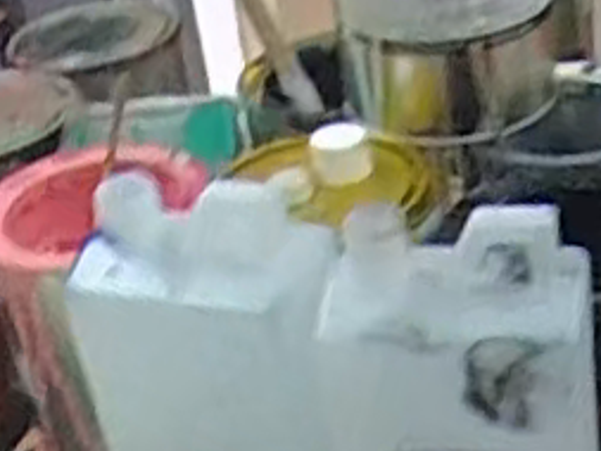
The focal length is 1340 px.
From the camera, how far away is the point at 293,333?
1.571 ft

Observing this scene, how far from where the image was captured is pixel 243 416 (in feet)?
1.685

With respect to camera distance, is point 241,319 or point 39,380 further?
point 39,380

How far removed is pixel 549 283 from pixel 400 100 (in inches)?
7.97

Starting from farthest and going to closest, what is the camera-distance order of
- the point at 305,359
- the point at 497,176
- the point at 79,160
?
1. the point at 79,160
2. the point at 497,176
3. the point at 305,359

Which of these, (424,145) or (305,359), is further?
(424,145)

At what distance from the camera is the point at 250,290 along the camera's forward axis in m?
0.492

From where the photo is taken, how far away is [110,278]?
516 millimetres

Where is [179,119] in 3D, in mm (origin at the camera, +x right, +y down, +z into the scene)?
(-67, -59, 757)

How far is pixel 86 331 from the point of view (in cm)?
52.9

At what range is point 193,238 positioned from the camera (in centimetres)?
50.9

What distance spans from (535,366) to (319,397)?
0.085 m

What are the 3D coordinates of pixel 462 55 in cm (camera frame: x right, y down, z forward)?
(7.5, -7.9, 61.9)

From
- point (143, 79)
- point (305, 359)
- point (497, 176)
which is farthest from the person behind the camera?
point (143, 79)

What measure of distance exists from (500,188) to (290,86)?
18.5 centimetres

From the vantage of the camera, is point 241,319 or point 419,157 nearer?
point 241,319

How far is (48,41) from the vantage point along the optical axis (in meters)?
0.909

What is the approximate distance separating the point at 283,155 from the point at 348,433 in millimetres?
210

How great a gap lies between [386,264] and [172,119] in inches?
12.45

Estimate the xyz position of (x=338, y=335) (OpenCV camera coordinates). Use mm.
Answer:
(13, 39, 470)

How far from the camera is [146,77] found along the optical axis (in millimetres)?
864

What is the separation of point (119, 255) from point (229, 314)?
0.055m

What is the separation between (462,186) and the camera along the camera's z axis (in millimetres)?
614
